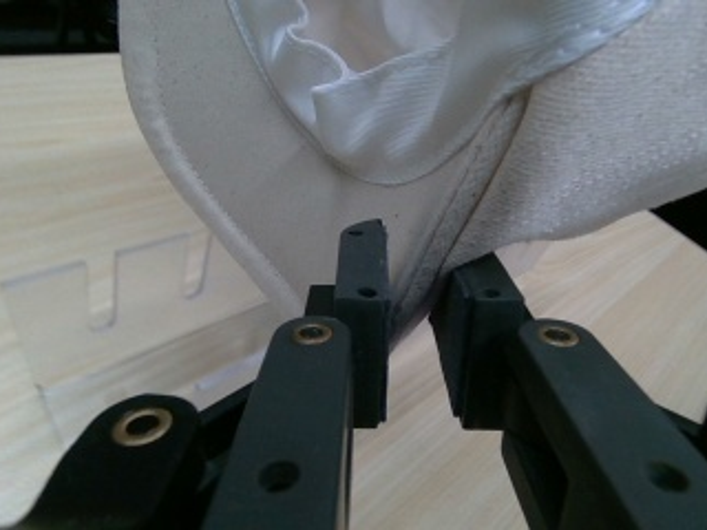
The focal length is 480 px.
Need to know if the cap at <241, 142> is further from the camera than the point at <582, 131>. Return JSON.
=> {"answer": true}
Which is nearest the camera out of the point at <454, 442> and the point at <705, 164>? Return JSON.
=> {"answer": "point at <705, 164>"}
Estimate depth: the point at <372, 458>. (Unit: meters) Return JSON.
=> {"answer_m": 0.222}
